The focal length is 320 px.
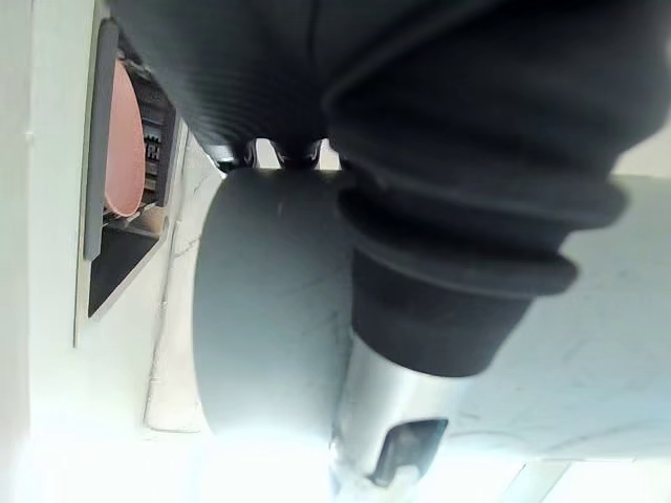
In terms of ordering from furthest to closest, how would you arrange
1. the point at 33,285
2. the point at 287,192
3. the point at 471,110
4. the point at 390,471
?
1. the point at 33,285
2. the point at 287,192
3. the point at 390,471
4. the point at 471,110

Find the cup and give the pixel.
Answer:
[125,147]

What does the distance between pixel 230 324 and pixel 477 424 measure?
7.8 centimetres

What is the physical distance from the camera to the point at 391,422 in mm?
71

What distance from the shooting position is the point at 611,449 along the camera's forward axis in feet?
0.315

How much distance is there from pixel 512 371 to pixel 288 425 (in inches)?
2.62

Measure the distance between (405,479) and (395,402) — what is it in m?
0.023

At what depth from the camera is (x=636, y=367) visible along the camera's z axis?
3.44 inches

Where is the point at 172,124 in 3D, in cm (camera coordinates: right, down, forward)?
(-29.3, -23.3, 54.1)

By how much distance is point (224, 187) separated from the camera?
0.100 meters

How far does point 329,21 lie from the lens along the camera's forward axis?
46 mm

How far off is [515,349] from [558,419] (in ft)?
0.097

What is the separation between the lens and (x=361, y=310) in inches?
2.62

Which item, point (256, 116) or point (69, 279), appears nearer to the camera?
point (256, 116)

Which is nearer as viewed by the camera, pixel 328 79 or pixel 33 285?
pixel 328 79

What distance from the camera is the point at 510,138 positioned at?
0.148 feet

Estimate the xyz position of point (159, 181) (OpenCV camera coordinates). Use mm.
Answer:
(-328, -141, 565)

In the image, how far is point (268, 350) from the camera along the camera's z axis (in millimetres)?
89
